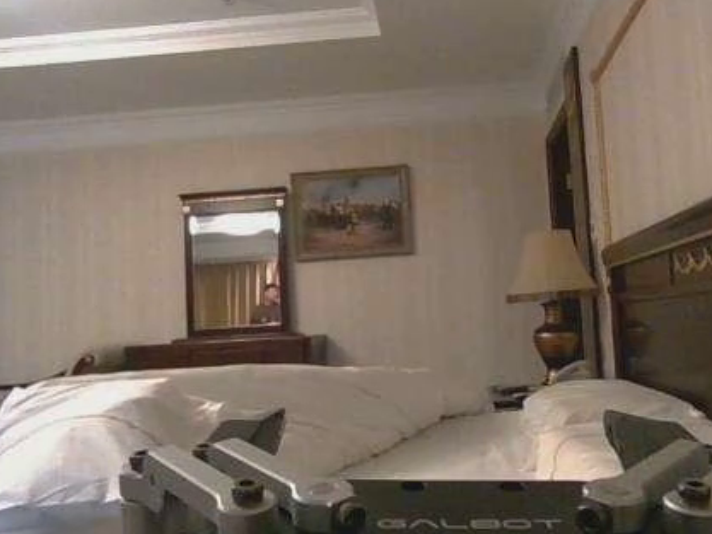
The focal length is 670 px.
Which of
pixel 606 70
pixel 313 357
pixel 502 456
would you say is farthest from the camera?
pixel 313 357

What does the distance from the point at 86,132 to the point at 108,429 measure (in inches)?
161.90

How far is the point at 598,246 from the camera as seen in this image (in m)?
2.905

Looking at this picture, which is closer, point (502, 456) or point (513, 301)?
point (502, 456)

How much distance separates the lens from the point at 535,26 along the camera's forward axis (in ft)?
11.409

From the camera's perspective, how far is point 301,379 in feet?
5.459

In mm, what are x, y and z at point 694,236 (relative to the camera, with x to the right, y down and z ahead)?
(845, -78, 1599)

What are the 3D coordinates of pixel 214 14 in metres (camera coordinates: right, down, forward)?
(-0.721, -1.300, 3.495)

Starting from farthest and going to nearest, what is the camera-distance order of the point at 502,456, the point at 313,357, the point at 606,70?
the point at 313,357, the point at 606,70, the point at 502,456

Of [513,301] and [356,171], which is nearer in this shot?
[513,301]

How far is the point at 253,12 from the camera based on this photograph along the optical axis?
137.21 inches

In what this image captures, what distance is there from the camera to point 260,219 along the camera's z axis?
4446 mm

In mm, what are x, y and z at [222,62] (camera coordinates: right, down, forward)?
(-737, -1149, 3808)

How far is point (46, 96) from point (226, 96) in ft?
3.512

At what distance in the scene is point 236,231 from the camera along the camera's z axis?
4461mm

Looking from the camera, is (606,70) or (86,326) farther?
(86,326)

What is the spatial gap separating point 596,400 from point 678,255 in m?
0.463

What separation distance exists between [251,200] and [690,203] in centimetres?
314.6

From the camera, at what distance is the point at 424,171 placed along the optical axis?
4.355 meters

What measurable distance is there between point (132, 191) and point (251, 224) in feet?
2.827

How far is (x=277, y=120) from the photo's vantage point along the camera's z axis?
4.514 metres

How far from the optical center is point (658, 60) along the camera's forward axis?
1.967 m

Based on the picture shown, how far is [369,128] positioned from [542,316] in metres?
1.660
